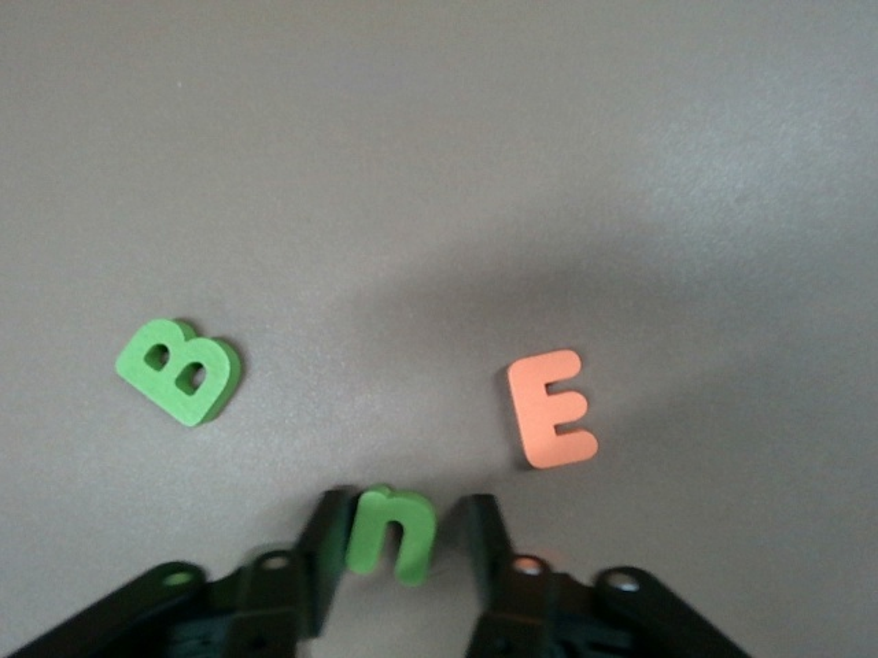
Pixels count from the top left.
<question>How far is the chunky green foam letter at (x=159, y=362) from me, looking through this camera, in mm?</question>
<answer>160 millimetres</answer>
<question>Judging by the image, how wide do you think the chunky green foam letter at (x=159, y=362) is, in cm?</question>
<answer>2.3 centimetres</answer>
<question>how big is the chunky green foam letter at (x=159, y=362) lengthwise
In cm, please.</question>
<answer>3.3 centimetres</answer>
